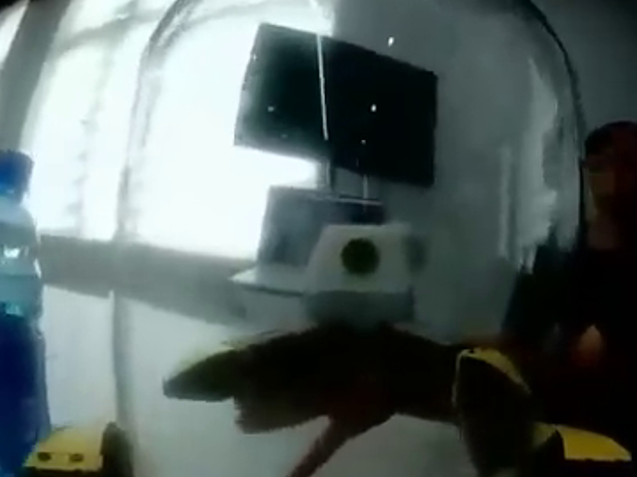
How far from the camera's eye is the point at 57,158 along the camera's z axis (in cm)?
151.6

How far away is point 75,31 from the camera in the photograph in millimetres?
1724

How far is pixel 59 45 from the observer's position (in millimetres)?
1739

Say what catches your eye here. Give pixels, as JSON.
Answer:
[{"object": "tall clear dome cover", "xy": [346, 211]}, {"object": "dark monitor", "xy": [338, 103]}]

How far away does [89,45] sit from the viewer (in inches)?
64.82

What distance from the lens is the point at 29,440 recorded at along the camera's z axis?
143 mm

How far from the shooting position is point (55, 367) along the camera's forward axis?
0.40 m
